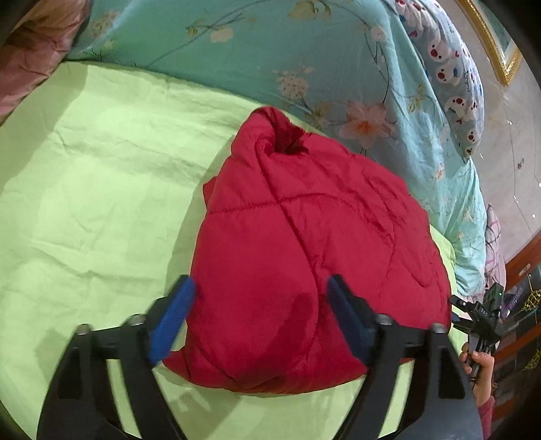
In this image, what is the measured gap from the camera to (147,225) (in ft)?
0.58

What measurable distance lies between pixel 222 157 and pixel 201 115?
8.1 cm

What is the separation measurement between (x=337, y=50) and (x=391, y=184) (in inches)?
8.52

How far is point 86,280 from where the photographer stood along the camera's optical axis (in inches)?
4.84

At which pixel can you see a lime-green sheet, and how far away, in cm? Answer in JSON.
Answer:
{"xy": [95, 190], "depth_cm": 15.8}

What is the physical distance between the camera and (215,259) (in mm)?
131

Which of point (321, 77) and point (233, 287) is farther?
point (321, 77)

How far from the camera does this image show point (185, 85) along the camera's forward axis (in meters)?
0.26

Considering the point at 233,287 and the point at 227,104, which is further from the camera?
the point at 227,104

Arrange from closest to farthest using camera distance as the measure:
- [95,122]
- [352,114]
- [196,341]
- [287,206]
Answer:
[196,341] < [287,206] < [95,122] < [352,114]

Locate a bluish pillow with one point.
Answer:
(450, 78)

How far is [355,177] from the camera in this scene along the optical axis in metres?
0.22

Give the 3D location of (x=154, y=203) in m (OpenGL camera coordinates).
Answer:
(-0.106, 0.017, -0.190)

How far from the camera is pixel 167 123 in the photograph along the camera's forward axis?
232 millimetres

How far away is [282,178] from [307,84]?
21.8 centimetres

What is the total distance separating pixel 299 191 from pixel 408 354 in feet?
0.45

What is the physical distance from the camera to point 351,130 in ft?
1.10

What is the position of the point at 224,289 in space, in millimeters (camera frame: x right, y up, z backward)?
(-22, -42, -122)

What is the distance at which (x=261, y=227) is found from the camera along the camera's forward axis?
5.63 inches

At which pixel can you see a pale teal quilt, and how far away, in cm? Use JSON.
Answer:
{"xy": [271, 58], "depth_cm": 23.8}
